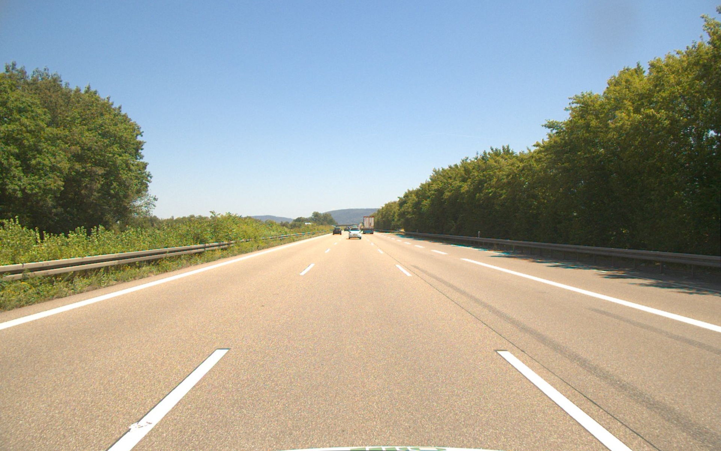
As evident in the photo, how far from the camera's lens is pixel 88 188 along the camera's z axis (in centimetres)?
6591

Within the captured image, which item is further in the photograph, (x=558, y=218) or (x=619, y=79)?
(x=558, y=218)

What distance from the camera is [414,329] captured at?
916cm

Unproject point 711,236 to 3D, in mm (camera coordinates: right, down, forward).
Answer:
(12915, 526, 22727)

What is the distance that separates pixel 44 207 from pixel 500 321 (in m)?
65.7

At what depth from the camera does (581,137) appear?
31.7 meters

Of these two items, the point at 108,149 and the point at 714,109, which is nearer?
the point at 714,109

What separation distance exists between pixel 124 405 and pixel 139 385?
2.00ft

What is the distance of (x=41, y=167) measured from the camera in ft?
175

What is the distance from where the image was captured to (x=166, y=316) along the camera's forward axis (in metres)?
10.2

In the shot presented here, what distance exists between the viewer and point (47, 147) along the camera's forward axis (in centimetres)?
5471

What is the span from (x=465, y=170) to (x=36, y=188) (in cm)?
4259

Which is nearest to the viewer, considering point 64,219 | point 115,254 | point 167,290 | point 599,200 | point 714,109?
point 167,290

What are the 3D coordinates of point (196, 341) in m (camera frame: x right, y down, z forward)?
(-2.27, 1.53, 8.11)

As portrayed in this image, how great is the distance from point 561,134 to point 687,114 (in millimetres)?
9754

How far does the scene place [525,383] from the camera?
5.97m

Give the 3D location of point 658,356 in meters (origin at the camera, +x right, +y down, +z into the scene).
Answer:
(3.52, 1.54, 7.29)

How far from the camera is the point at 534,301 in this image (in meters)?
12.5

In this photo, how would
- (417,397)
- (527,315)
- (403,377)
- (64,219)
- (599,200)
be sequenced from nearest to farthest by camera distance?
(417,397)
(403,377)
(527,315)
(599,200)
(64,219)

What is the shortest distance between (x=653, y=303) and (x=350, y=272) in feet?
33.3

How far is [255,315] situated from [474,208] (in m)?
54.4

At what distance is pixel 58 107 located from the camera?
58404 mm

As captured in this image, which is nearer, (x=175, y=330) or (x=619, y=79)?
(x=175, y=330)
